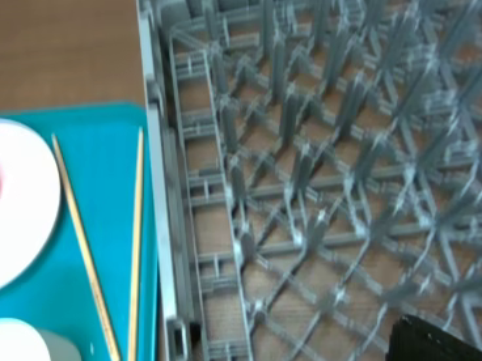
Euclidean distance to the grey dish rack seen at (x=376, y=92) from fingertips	363 millimeters
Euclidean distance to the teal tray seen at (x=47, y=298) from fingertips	334 millimeters
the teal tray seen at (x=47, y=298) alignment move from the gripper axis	left 129 millimeters / down 193 millimeters
